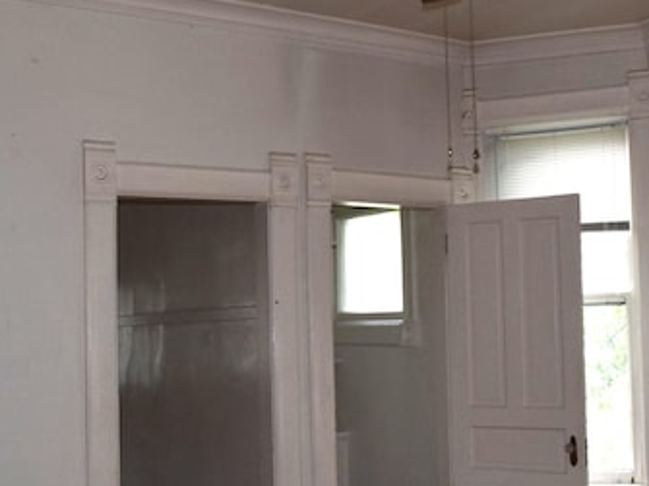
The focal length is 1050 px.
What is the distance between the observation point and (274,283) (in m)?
5.20

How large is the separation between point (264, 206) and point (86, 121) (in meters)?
0.97

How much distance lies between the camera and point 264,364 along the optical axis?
524 centimetres

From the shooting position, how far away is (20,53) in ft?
15.3

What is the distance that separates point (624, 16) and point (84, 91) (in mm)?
2780

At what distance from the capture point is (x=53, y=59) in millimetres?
4734

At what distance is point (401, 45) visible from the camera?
573cm

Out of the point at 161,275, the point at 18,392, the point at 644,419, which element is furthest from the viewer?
the point at 161,275

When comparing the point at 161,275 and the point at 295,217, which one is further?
the point at 161,275

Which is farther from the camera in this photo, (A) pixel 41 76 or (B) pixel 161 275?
(B) pixel 161 275

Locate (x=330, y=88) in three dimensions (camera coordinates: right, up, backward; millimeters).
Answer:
(33, 801, -5486)

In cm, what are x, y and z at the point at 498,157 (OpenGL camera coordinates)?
(100, 49, -598)

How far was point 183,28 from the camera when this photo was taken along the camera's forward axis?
507cm

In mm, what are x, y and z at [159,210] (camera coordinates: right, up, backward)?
(-1036, 206, -6763)

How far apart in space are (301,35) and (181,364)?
7.07 ft

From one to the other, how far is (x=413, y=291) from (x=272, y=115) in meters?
1.48

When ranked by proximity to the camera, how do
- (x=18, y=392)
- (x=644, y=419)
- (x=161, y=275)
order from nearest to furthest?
(x=18, y=392) < (x=644, y=419) < (x=161, y=275)

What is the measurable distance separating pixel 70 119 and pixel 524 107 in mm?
2485

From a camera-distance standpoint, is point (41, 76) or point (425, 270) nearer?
point (41, 76)

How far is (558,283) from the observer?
5338 mm

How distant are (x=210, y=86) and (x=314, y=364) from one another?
1456 millimetres

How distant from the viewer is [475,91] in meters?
5.98

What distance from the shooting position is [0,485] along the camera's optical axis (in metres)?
4.44
